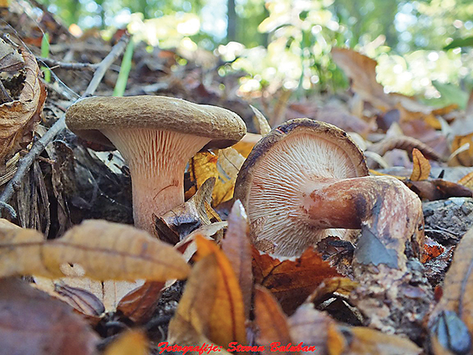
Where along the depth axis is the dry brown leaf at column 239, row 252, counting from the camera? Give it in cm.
17.3
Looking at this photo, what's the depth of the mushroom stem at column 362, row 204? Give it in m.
0.223
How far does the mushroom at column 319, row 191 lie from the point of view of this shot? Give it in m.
0.245
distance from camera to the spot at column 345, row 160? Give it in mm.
268
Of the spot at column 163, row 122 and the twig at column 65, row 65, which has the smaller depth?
spot at column 163, row 122
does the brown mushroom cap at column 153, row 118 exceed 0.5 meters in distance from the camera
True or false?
false
